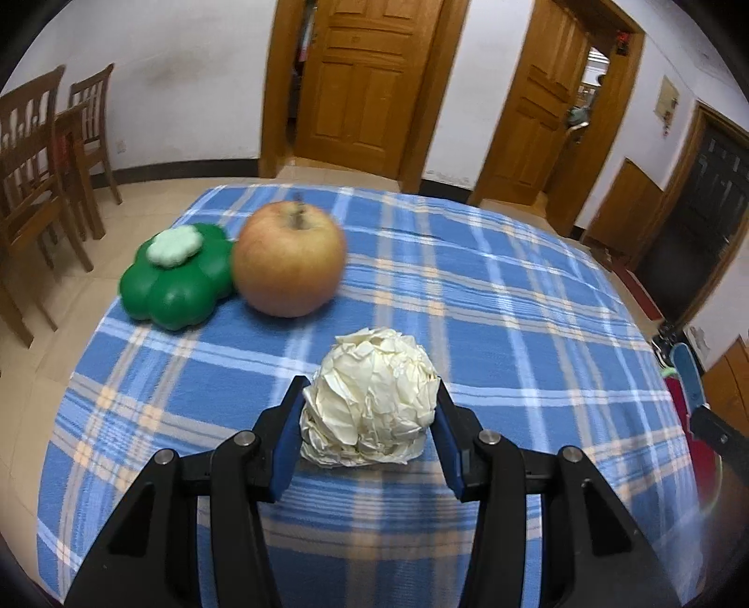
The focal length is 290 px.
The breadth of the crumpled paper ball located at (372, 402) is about 45 mm.
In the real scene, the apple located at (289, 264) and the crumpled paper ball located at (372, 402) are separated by 81 mm, point to point.
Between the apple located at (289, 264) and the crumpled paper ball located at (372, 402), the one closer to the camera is the crumpled paper ball.
